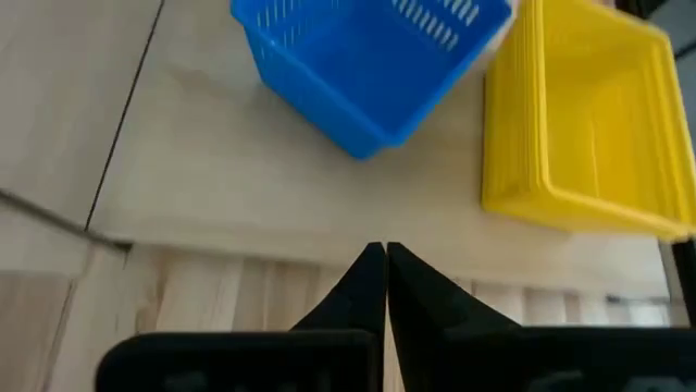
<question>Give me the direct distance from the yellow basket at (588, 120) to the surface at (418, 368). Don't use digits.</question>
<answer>thirty-one centimetres</answer>
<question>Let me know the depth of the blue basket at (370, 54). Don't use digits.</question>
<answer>twenty-six centimetres</answer>
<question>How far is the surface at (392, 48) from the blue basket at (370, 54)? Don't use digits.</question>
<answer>two centimetres</answer>
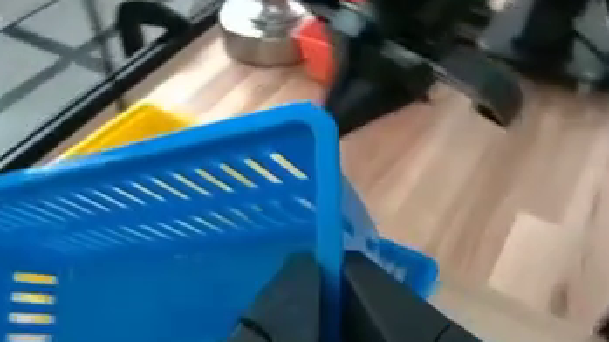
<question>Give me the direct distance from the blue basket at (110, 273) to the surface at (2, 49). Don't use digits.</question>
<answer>two hundred forty-seven centimetres</answer>
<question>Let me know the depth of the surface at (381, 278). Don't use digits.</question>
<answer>nine centimetres</answer>
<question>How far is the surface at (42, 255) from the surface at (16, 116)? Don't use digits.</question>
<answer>two hundred four centimetres</answer>
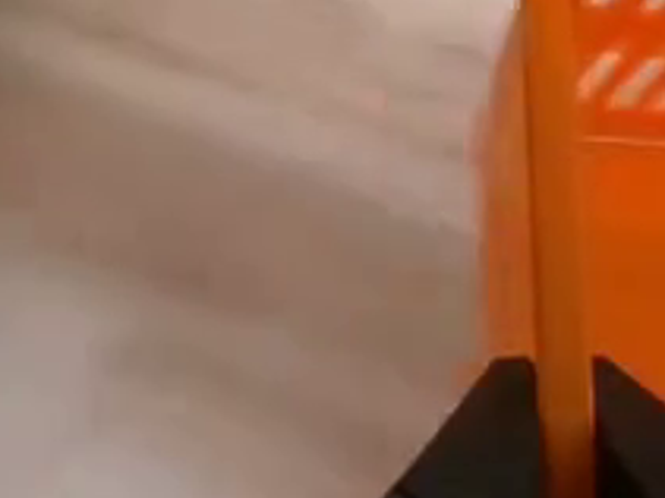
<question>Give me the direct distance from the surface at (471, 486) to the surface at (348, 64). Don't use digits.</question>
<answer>fourteen centimetres</answer>
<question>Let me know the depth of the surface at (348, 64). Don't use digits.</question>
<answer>twenty-one centimetres</answer>
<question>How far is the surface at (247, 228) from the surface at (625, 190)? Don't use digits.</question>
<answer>seven centimetres</answer>
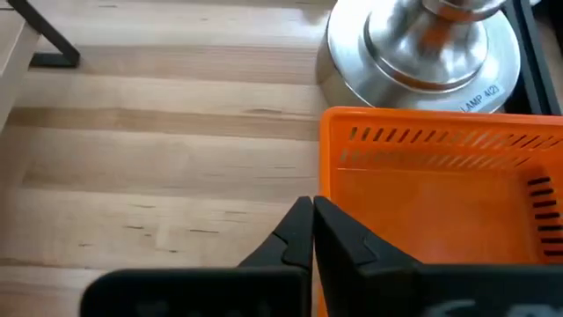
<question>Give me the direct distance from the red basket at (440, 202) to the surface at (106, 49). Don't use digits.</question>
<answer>twenty-six centimetres</answer>
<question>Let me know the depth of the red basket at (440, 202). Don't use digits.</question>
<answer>eighteen centimetres</answer>
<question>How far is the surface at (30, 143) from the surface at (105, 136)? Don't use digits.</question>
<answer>five centimetres</answer>
